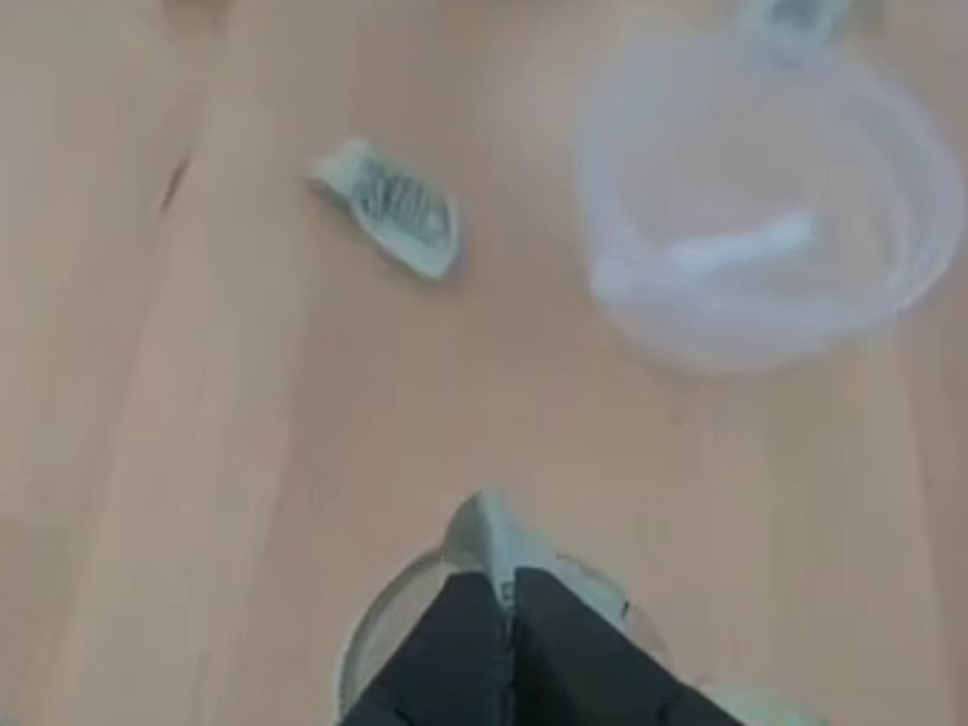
- Longest visible extent of the small packet at column 404, row 214? Reply in plain English.
- About 5.5 cm.
- The small packet at column 404, row 214 is how far from the camera? Reply in plain English.
- 30.1 cm.
